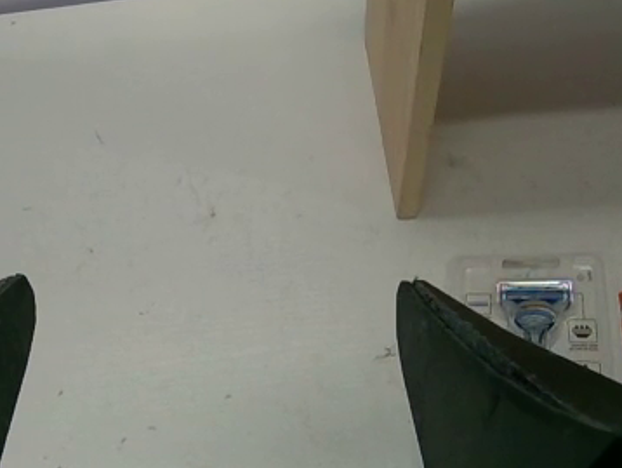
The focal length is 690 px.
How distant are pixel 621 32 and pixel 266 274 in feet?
1.27

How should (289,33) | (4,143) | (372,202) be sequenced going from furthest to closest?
(289,33), (4,143), (372,202)

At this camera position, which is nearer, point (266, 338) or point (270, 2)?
point (266, 338)

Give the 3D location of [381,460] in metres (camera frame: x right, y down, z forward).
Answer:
(0.041, 0.134, 0.416)

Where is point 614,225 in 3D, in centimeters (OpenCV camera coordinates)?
(21.3, -0.6, 50.5)

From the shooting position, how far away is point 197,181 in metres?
0.54

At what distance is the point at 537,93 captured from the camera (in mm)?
580

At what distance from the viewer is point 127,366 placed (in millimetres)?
451

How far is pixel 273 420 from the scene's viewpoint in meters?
0.43

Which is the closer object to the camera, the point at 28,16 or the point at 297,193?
the point at 297,193

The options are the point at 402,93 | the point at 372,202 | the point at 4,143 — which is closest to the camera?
the point at 402,93

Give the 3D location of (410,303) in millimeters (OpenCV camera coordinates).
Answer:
(20, 14, 143)

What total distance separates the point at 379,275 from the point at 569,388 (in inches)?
15.62

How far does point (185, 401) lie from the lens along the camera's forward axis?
0.44 meters

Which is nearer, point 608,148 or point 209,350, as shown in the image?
point 209,350

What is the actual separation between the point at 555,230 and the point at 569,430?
1.485 feet

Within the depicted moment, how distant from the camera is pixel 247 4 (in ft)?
2.16

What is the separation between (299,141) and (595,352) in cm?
26.5

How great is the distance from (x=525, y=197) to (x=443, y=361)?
42.6cm

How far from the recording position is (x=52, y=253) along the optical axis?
0.50 metres

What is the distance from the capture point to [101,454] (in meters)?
0.42

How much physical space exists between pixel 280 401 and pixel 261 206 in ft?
0.51

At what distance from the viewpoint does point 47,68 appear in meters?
0.62
